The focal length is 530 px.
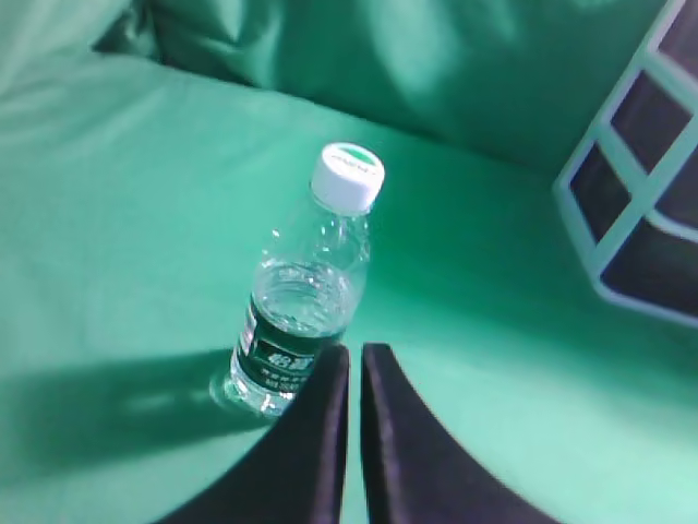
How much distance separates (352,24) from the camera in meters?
0.641

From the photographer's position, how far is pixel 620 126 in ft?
2.041

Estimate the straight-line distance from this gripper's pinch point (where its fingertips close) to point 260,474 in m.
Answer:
0.053

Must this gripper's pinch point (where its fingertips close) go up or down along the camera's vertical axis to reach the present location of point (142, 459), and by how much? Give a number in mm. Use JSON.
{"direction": "down", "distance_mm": 85}

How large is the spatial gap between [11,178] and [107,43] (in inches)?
11.31

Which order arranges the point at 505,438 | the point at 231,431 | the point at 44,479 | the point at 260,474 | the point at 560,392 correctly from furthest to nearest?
the point at 560,392 → the point at 505,438 → the point at 231,431 → the point at 44,479 → the point at 260,474

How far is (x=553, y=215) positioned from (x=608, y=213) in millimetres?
83

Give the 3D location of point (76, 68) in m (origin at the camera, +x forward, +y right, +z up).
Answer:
(0.609, -0.306, 0.197)

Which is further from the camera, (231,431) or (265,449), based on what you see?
(231,431)

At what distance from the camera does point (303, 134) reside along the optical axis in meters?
0.644

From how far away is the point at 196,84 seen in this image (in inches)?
26.16

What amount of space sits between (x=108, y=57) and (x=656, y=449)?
27.17 inches

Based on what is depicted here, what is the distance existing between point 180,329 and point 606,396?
0.341m

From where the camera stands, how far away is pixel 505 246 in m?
0.582

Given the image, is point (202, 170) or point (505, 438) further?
point (202, 170)

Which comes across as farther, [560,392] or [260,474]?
[560,392]

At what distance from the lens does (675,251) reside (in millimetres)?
517

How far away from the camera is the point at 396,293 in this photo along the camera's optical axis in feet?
1.535

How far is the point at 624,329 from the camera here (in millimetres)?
526

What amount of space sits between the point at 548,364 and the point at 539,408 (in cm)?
5.4

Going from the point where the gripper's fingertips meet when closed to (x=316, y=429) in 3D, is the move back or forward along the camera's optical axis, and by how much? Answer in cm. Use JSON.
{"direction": "back", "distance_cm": 3.9}

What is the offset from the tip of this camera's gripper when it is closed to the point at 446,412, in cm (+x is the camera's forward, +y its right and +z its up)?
(26.1, 6.7, -8.7)

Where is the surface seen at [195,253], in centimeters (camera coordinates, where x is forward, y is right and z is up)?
(43.3, -12.4, -0.8)

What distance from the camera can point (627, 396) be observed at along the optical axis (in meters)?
0.450

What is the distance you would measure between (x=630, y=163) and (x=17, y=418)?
1.910 feet

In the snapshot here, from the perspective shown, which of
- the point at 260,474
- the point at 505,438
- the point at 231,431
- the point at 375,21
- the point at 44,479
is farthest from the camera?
the point at 375,21

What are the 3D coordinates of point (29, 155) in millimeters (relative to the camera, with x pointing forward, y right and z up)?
(469, -276, 76)
